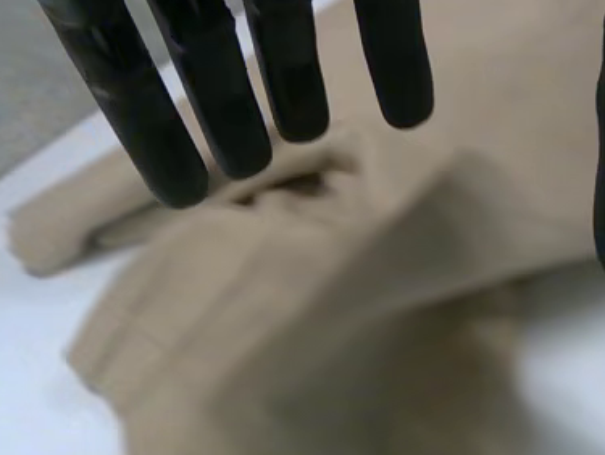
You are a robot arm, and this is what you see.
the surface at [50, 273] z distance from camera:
47.6cm
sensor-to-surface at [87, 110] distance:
72.4cm
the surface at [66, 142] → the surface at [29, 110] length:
5.2cm
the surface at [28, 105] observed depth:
69.6cm
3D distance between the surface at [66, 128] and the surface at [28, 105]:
4.3cm
